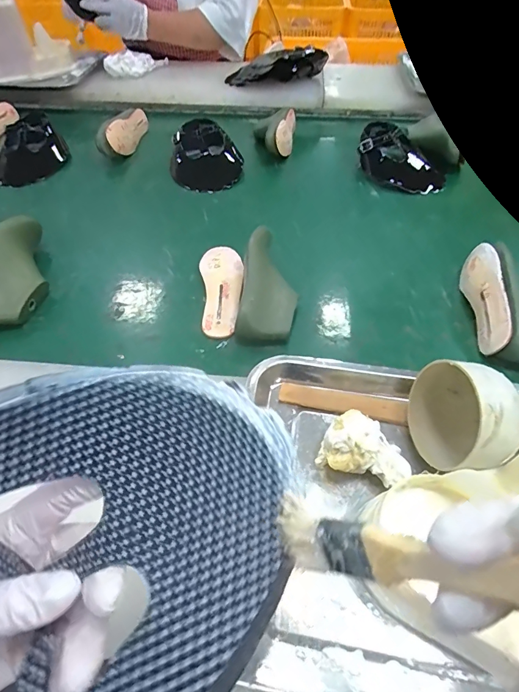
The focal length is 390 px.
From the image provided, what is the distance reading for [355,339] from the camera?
1.684 feet

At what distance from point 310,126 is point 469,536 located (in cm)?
98.0

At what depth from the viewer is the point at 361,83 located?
3.214ft

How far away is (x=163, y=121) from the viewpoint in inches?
36.47

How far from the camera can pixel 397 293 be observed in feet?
1.868

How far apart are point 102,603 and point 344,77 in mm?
1172

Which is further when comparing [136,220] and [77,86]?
[77,86]

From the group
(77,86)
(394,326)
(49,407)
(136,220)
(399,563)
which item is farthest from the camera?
(77,86)

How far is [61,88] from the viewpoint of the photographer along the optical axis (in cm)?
95.7

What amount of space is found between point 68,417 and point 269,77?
0.975 m

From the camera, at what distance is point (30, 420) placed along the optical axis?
0.180m

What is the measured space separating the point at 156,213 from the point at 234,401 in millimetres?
606

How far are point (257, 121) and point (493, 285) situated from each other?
71.8 cm

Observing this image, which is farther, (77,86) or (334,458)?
(77,86)

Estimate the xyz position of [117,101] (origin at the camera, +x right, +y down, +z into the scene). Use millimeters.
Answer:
(-350, -602, 967)

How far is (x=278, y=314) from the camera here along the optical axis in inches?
19.66

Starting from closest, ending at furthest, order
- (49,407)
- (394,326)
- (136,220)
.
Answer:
(49,407) < (394,326) < (136,220)

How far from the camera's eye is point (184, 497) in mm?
187

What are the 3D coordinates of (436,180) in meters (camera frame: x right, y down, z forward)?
(0.335, -0.312, 0.741)

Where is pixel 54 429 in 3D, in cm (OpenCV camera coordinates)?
(-9.6, 3.9, 18.4)

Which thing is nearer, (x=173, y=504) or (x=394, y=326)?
(x=173, y=504)

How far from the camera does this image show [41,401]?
182 millimetres

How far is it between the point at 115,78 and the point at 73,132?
16.8 centimetres
